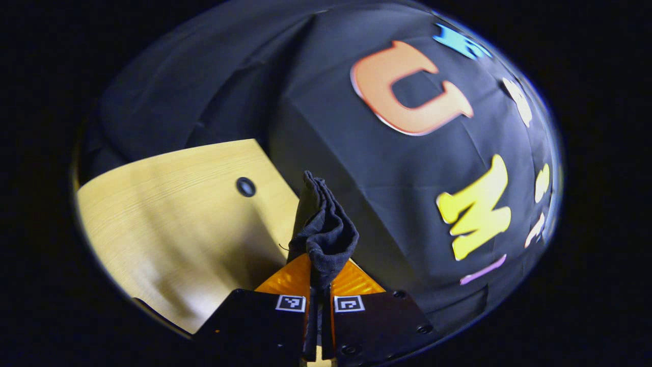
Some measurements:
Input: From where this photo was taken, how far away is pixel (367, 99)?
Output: About 13.3 in.
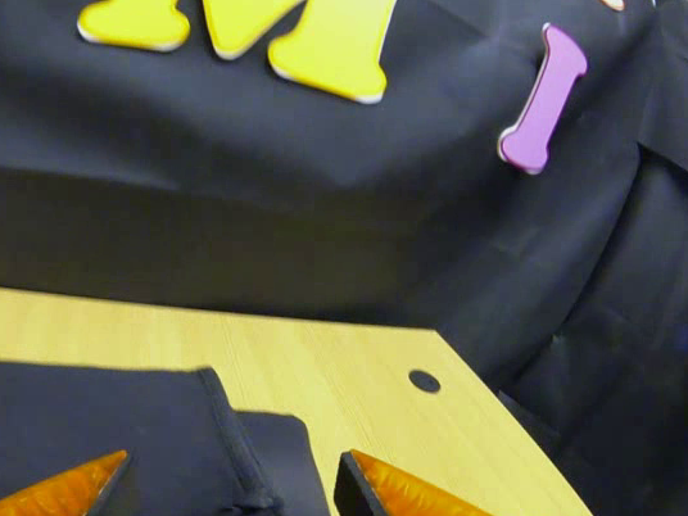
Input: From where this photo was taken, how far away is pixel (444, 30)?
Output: About 17.6 in.
